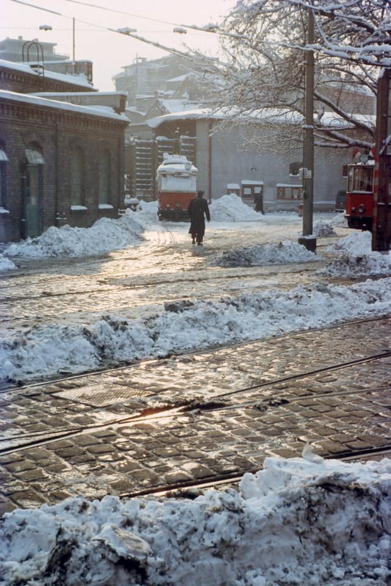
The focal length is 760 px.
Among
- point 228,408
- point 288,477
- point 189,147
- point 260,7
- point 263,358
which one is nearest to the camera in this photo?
point 288,477

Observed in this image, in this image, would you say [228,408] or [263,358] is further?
[263,358]

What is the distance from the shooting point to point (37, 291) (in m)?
14.2

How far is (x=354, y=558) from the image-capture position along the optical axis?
3754 mm

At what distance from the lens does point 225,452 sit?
212 inches

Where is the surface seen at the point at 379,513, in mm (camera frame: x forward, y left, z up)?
(3951, -955, -1142)

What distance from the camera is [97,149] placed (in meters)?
31.3

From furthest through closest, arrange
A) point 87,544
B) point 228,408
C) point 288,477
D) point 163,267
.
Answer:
point 163,267
point 228,408
point 288,477
point 87,544

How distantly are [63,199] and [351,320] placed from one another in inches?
776

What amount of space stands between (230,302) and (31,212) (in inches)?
691

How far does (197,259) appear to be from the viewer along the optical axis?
20703 mm

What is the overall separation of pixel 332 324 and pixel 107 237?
53.3ft

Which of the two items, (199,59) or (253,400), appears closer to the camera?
(253,400)

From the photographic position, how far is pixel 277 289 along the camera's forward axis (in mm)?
14250

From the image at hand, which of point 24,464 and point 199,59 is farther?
point 199,59

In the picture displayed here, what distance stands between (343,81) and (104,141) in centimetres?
1026

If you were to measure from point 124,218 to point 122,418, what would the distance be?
26.3 metres

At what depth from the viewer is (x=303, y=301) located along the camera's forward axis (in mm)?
11188

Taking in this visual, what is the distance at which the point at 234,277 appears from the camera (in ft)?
54.0

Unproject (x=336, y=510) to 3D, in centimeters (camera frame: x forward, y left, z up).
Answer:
(392, -72, -112)

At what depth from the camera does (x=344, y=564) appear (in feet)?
12.2

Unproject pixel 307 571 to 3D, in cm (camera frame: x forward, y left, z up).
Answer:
(364, -54, -133)

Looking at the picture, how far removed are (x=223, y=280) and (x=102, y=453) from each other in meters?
10.6
